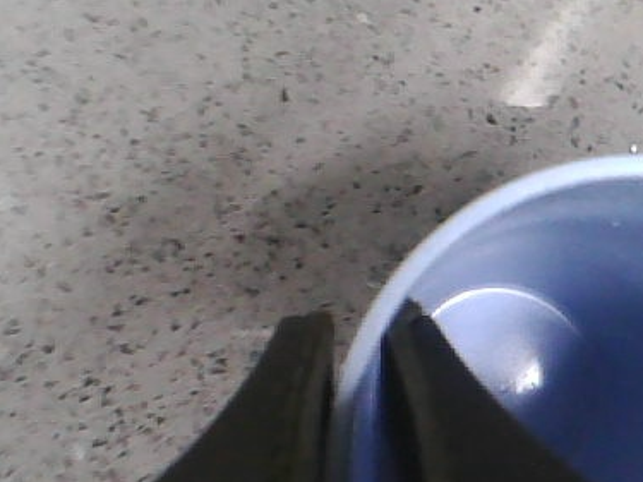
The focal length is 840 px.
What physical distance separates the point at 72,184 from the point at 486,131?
10.3 cm

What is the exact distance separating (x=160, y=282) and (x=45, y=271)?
0.089 ft

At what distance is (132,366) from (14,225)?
0.146 ft

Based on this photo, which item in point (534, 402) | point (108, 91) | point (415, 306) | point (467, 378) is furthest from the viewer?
point (108, 91)

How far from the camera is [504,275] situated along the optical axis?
18.3 centimetres

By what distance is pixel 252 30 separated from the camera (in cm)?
21.2

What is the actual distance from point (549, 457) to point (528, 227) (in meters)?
0.075

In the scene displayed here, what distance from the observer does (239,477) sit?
0.079m

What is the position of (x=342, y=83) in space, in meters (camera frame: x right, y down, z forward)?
(0.005, -0.040, 0.210)

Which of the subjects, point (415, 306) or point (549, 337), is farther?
point (549, 337)

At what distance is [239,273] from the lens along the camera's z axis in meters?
0.206

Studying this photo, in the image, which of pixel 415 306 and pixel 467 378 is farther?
pixel 415 306

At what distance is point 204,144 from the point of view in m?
0.209

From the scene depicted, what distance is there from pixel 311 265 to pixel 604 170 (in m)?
0.103

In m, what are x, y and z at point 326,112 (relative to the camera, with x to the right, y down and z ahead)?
(0.001, -0.032, 0.209)

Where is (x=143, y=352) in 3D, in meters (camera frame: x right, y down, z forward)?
(-0.042, 0.026, 0.204)

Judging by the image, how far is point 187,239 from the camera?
8.13 inches

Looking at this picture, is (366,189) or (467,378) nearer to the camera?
(467,378)

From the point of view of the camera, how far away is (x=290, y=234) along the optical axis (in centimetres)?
20.7

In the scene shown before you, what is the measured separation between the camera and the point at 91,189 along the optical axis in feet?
0.681

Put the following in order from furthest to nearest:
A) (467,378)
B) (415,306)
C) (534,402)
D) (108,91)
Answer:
(108,91) > (534,402) > (415,306) > (467,378)

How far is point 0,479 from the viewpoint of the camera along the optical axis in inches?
7.93

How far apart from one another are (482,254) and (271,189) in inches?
2.43
